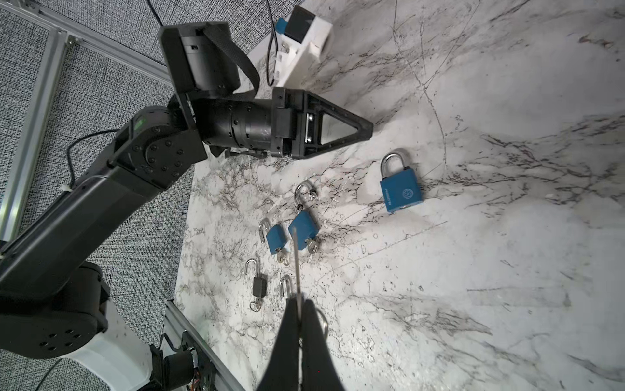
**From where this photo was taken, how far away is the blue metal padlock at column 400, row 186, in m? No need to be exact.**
0.23 m

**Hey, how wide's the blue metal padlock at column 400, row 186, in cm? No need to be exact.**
4 cm

